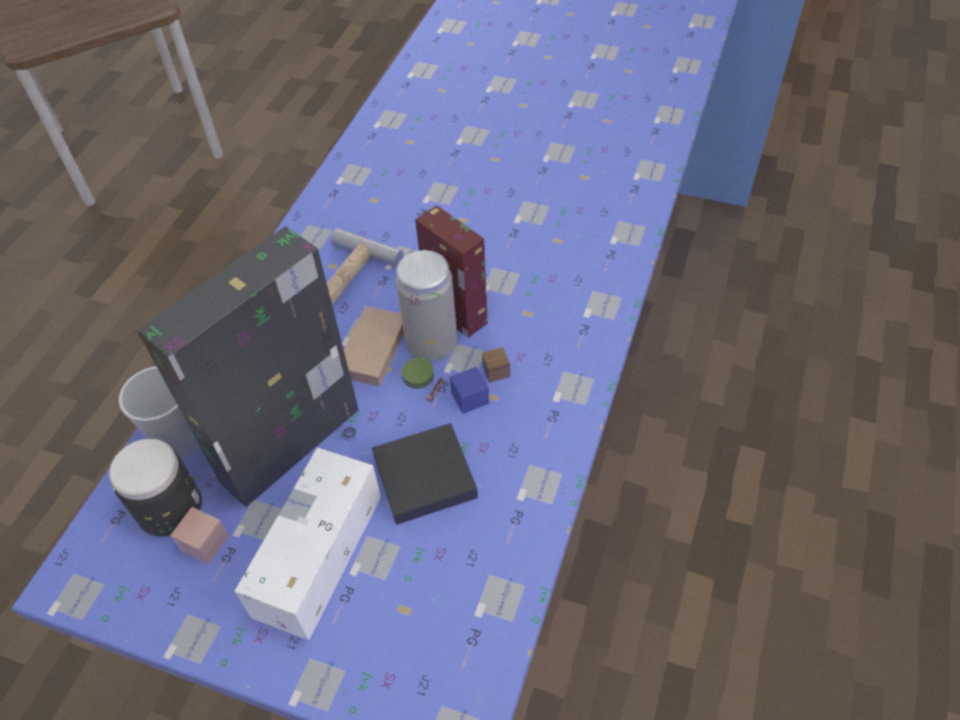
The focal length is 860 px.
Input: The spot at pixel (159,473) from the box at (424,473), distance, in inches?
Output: 11.7 in or so.
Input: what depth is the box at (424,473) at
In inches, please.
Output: About 40.5 in.
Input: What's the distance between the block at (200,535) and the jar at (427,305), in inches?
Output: Around 14.8 in.
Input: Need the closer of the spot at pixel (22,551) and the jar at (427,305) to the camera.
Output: The jar at (427,305), it seems.
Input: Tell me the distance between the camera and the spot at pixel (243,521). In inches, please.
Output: About 40.4 in.
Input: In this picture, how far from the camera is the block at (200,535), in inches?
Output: About 38.3 in.
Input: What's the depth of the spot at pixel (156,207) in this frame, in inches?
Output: That's 94.8 in.
